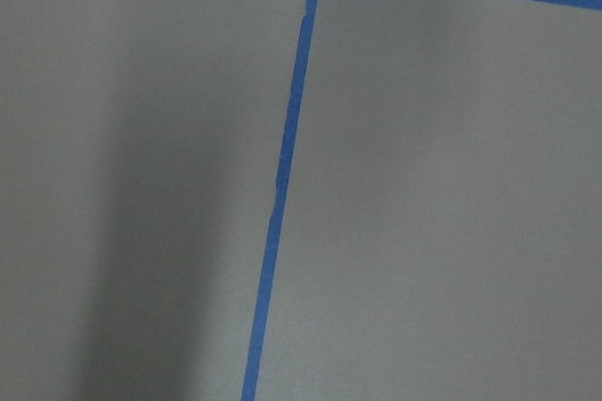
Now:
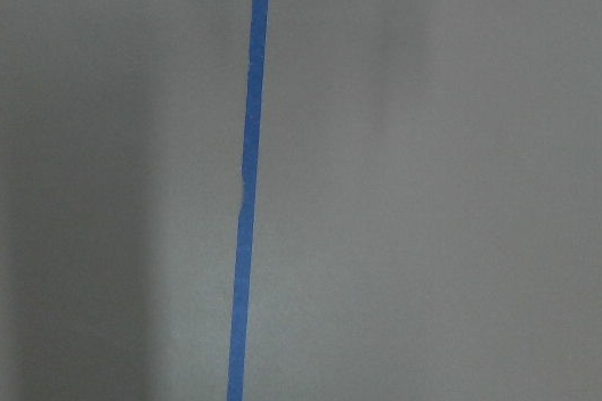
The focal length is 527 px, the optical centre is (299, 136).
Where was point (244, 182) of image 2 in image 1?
[277, 191]
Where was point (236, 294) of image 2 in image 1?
[261, 286]
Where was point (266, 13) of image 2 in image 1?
[307, 57]
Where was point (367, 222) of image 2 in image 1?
[378, 236]
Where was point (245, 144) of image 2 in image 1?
[281, 160]
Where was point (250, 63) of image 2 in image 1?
[291, 95]
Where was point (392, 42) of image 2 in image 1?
[409, 87]
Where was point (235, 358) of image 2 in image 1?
[255, 343]
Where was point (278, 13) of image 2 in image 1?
[317, 58]
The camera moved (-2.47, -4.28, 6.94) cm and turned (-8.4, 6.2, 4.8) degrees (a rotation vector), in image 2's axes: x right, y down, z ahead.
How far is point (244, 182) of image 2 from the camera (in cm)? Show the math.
Same point in image 1: (277, 191)
Lens distortion: small
Without the rotation = (277, 191) rotated by (8.4, -6.2, -4.8) degrees = (221, 118)
Parallax in y = 118 - 182 = -64 px
Pixels from centre = 118 - 136 = -18 px
Depth = (focal length * move down - pixels from centre * move ahead) / parallax = (527 * (-4.28) - (-18) * 6.94) / (-64) = (-2255.56 - (-124.92)) / (-64) = -2130.64 / (-64) = 33.3 cm
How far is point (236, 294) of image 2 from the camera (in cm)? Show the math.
Same point in image 1: (261, 286)
Lens distortion: small
Without the rotation = (261, 286) rotated by (8.4, -6.2, -4.8) degrees = (214, 212)
Parallax in y = 212 - 294 = -82 px
Pixels from centre = 212 - 136 = 76 px
Depth = (focal length * move down - pixels from centre * move ahead) / parallax = (527 * (-4.28) - 76 * 6.94) / (-82) = (-2255.56 - 527.44) / (-82) = -2783 / (-82) = 33.9 cm
